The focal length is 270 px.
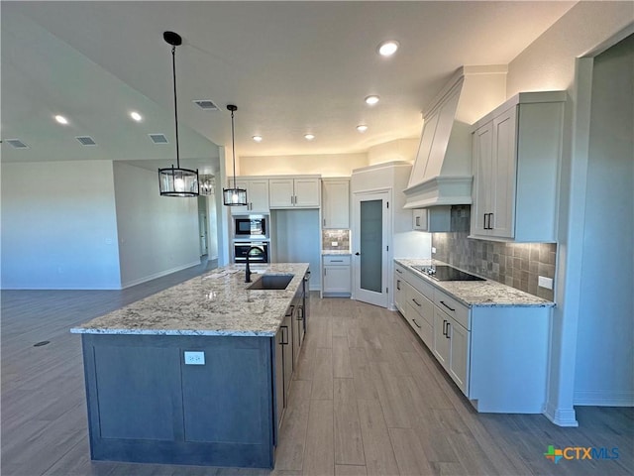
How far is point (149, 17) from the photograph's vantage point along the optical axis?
195 cm

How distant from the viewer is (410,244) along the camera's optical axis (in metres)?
4.57

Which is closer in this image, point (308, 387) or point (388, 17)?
point (388, 17)

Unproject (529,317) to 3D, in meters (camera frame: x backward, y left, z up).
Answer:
(-2.12, -1.67, -0.63)

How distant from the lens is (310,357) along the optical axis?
3.11 meters

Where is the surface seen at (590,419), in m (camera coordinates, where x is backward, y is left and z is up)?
(-2.08, -2.11, -1.40)

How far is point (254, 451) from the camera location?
1710 millimetres

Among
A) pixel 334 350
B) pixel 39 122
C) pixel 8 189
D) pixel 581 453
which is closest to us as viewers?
pixel 581 453

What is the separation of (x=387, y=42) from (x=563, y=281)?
232cm

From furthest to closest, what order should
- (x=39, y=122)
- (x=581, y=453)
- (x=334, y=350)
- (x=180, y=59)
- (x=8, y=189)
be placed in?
(x=8, y=189) → (x=39, y=122) → (x=334, y=350) → (x=180, y=59) → (x=581, y=453)

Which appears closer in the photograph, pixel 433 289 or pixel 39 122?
pixel 433 289

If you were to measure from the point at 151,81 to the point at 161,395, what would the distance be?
2.98 meters

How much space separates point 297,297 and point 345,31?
2390 millimetres

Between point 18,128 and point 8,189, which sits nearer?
point 18,128

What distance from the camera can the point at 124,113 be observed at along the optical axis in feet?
16.1

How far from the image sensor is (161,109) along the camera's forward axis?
15.8 feet

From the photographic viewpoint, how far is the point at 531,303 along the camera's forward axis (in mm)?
2107

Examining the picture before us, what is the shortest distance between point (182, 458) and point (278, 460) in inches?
24.4

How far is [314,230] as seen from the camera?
6.09m

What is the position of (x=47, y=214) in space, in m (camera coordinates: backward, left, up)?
(-6.35, 6.35, 0.55)

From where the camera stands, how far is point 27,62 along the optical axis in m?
3.84

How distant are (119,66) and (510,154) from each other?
142 inches

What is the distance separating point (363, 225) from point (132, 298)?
4.97 meters
